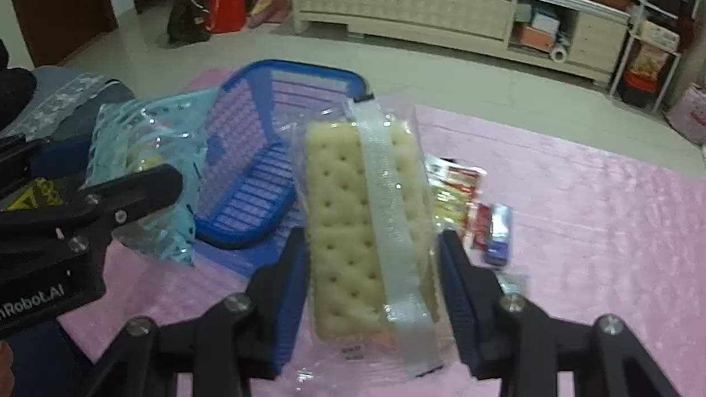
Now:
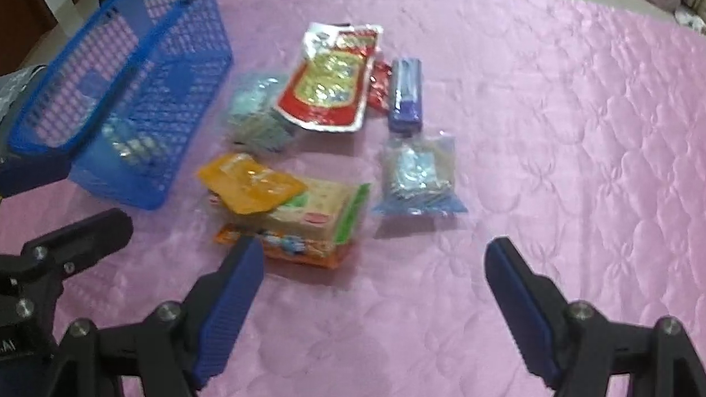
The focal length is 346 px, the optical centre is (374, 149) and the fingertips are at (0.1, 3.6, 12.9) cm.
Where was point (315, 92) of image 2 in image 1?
[432, 220]
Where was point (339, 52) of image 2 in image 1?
[448, 186]
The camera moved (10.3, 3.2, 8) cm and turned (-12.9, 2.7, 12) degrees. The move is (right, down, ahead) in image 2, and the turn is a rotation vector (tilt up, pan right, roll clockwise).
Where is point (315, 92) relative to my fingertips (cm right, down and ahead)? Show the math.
Same point in image 1: (432, 220)
Lens distortion: small
With the camera's turn undone = (432, 220) rotated by (12.9, -2.7, -12) degrees = (420, 130)
Parallax in x = 420 − 315 = 105 px
Pixels from centre = 420 − 374 = 46 px
Depth = (focal length × move right − pixels from centre × move ahead) ÷ parallax = (346 × 10.3 − 46 × 8) ÷ 105 = (3563.8 − 368) ÷ 105 = 3195.8 ÷ 105 = 30.4 cm
Right of the camera = (x − centre x) × depth ÷ focal length = (315 − 374) × 30.4 ÷ 346 = -5.2 cm
Down from the camera = (y − centre y) × depth ÷ focal length = (92 − 149) × 30.4 ÷ 346 = -5.0 cm
Offset = (right, down, depth) − fingertips = (-5.2, -5.0, 30.4) − (0.1, 3.6, 12.9) = (-5.3, -8.6, 17.5) cm
If I closed now, would that point be between the fingertips? no
